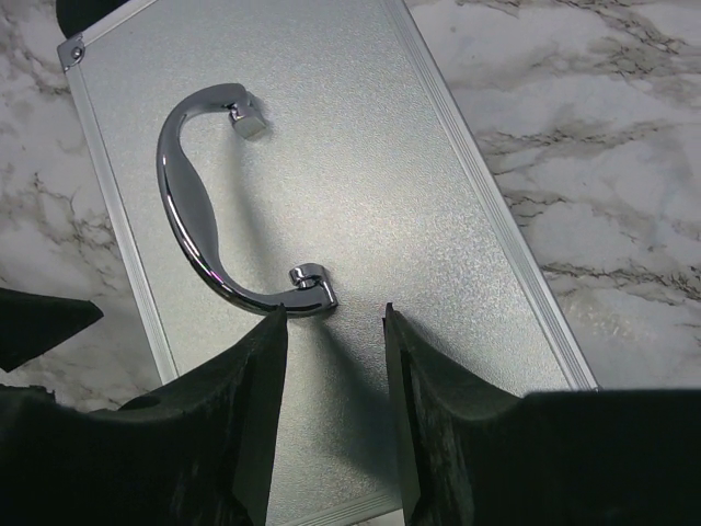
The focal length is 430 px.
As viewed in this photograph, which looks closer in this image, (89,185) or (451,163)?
(451,163)

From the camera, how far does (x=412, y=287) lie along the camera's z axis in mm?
159

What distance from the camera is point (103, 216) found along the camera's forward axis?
390 millimetres

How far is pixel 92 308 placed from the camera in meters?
0.28

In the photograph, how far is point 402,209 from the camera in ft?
0.53

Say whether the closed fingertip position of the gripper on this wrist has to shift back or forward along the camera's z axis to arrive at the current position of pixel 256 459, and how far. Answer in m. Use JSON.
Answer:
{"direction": "back", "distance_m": 0.048}

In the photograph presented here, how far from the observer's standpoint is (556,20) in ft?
1.01

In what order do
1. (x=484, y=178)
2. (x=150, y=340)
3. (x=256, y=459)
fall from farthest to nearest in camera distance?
(x=150, y=340) → (x=484, y=178) → (x=256, y=459)

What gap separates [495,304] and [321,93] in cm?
10.7

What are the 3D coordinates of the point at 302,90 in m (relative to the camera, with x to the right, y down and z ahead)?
(-0.021, -0.072, 0.177)

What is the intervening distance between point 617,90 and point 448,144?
0.21 m

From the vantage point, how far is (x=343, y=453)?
0.16 m

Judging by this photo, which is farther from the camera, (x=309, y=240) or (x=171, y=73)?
(x=171, y=73)

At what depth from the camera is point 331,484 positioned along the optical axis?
158 mm

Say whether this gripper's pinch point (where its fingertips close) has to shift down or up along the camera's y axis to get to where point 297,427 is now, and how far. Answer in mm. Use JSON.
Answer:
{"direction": "down", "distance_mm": 42}

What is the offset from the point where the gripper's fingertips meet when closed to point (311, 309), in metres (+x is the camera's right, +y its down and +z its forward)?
(-0.009, -0.004, 0.006)

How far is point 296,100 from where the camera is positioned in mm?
177

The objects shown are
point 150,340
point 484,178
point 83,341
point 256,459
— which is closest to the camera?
point 256,459

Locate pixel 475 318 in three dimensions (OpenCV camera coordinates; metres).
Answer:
(0.043, 0.019, 0.152)

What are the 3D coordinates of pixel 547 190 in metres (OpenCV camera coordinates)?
(0.136, -0.053, 0.300)

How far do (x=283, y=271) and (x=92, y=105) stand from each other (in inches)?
5.00

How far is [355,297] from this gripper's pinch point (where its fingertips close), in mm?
18

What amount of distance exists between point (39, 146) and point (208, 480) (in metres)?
0.47

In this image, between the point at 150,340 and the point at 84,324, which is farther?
the point at 84,324

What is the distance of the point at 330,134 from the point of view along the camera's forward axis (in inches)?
6.79

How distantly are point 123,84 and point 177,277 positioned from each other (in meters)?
0.10

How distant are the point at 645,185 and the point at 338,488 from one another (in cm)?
27.4
